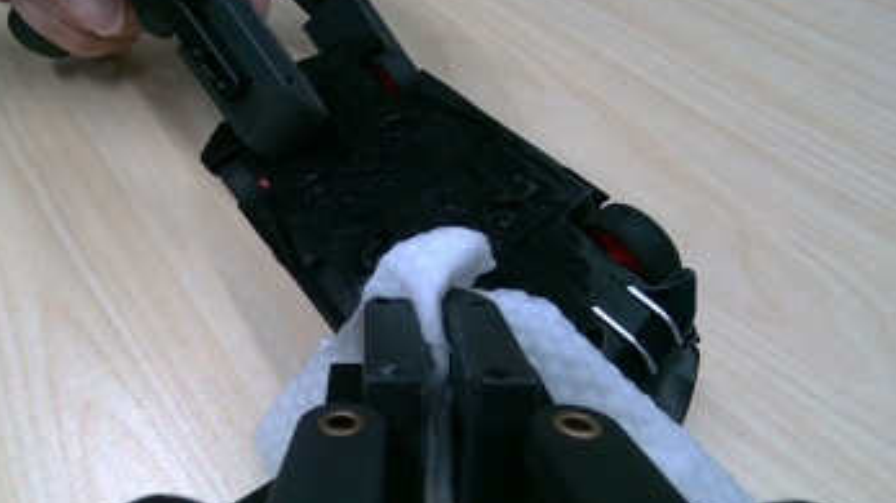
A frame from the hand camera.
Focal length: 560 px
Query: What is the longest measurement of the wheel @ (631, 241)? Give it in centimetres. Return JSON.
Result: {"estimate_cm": 1.8}
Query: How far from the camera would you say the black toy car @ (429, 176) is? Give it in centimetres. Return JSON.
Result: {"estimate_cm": 14.1}
